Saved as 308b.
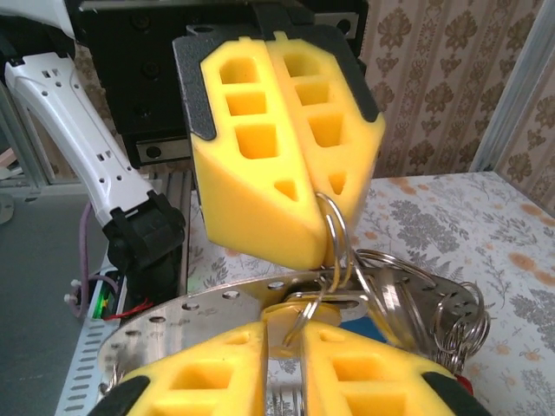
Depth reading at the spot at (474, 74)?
Around 72.4 centimetres
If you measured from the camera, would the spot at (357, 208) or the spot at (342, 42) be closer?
The spot at (357, 208)
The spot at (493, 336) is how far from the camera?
Around 44.7 centimetres
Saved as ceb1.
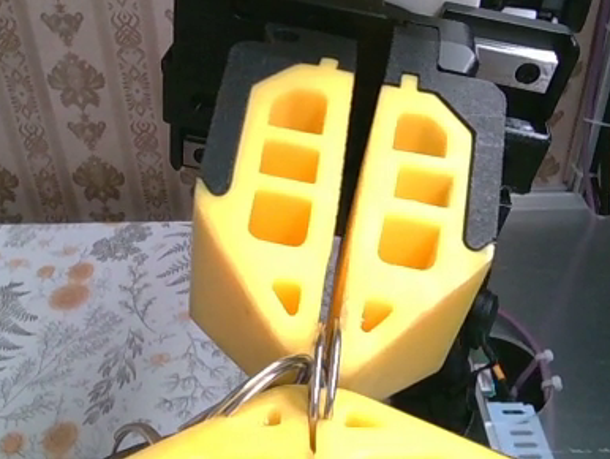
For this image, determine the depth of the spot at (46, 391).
Around 54.9 centimetres
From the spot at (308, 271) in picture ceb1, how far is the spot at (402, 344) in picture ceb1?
Around 2.0 centimetres
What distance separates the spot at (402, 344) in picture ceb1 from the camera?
Around 10.4 centimetres
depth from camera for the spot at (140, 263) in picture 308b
Around 39.0 centimetres
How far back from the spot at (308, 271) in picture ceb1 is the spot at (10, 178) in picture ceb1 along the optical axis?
Around 69.2 centimetres
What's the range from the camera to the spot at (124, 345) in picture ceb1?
Around 59.1 centimetres
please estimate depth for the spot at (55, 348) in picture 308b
Around 40.9 centimetres
